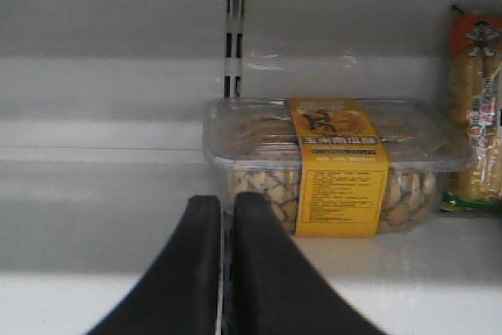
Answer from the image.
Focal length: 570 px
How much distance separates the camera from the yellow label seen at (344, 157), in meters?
0.489
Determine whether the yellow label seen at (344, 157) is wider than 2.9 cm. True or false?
true
